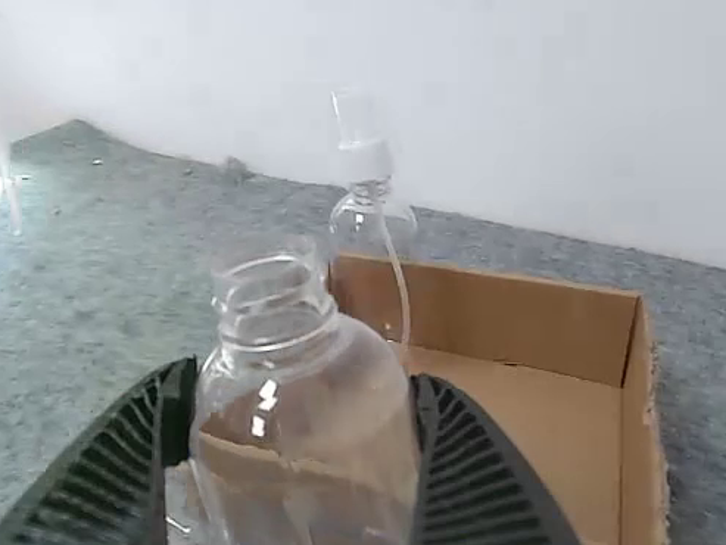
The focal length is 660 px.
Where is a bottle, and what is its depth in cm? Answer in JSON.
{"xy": [302, 432], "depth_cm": 11.1}
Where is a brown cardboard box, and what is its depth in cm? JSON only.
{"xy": [551, 357], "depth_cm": 32.4}
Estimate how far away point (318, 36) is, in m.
0.496
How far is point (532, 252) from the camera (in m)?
0.436
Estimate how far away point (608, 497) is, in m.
0.264
